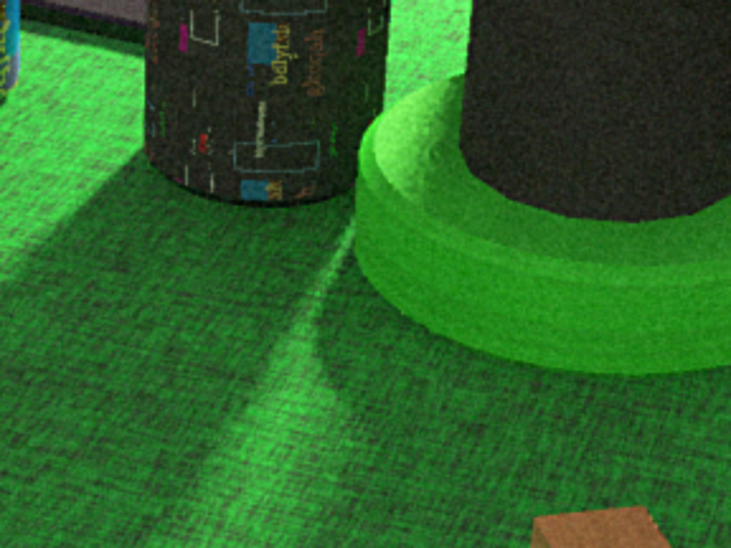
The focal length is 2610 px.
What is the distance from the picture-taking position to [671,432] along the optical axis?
27.18 inches

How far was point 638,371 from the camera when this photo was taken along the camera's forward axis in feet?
2.321

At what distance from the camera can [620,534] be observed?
1.965 feet

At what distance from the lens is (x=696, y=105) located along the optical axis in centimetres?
70.6

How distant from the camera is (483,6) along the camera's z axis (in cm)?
71.7

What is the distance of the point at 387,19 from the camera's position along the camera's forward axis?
2.566ft
